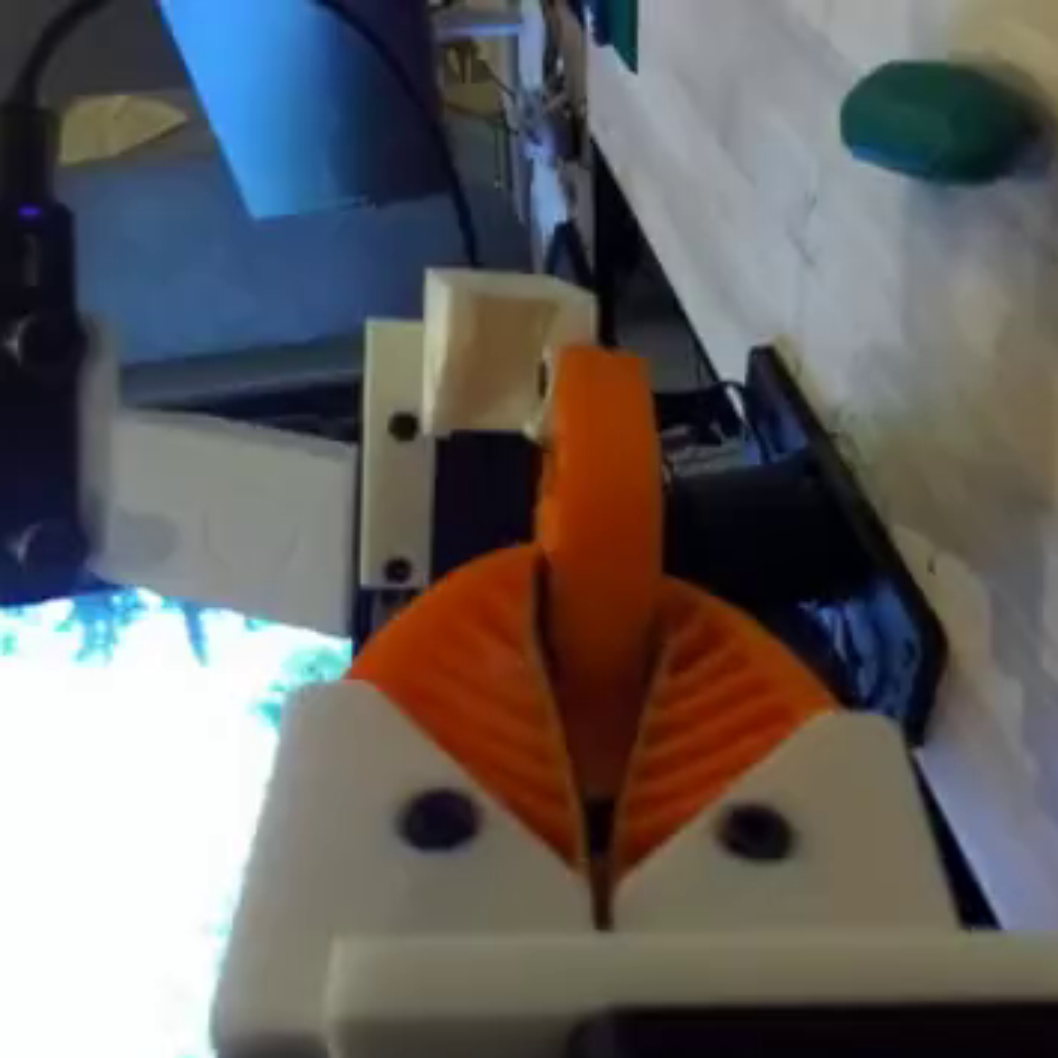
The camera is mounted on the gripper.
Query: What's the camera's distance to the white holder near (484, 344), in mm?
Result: 275
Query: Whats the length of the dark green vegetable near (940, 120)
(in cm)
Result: 6.4
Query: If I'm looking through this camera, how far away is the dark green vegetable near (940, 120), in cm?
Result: 29.6
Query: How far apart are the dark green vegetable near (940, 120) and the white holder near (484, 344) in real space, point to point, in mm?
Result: 139
